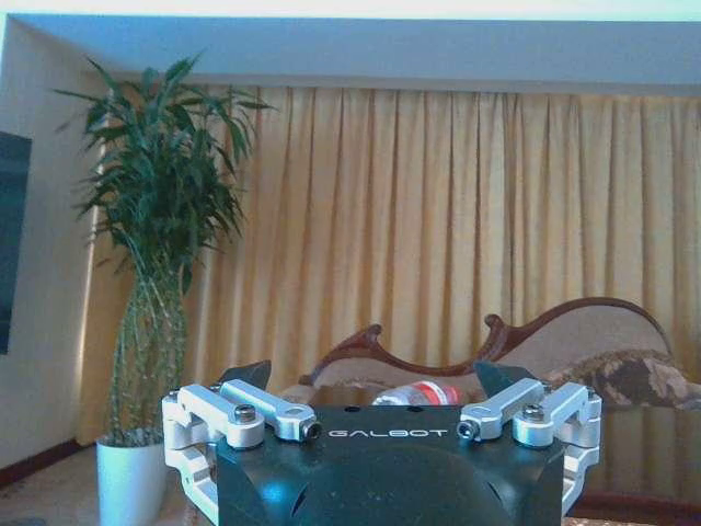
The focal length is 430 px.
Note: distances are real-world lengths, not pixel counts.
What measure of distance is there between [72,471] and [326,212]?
2.013 m

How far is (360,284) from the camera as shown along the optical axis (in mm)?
2581

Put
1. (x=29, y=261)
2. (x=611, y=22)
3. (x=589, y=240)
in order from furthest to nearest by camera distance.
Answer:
1. (x=589, y=240)
2. (x=29, y=261)
3. (x=611, y=22)

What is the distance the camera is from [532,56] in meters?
2.166

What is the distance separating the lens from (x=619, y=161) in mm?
2597

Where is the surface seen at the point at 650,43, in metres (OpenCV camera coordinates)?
(1.386, -1.053, 1.988)

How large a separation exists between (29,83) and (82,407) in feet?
5.998

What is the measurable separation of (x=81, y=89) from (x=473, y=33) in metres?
2.205

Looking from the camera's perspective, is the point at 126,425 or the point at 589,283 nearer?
the point at 126,425

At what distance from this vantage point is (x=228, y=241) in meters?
2.645

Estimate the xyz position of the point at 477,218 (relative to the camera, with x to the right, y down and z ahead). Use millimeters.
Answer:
(742, -301, 2562)

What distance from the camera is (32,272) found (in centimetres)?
226.3

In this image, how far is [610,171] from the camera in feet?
8.530

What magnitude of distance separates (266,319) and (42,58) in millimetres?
1847

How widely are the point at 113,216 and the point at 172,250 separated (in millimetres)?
306

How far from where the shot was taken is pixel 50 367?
94.63 inches

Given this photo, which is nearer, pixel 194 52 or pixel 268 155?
pixel 194 52

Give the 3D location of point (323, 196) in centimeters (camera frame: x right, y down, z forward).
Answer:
(-17.8, -44.5, 264.9)

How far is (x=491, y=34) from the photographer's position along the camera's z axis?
198.1 centimetres

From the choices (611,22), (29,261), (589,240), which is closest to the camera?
(611,22)

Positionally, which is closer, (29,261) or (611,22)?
(611,22)

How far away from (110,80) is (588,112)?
267.6 centimetres

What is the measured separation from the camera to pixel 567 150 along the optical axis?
2.625 meters
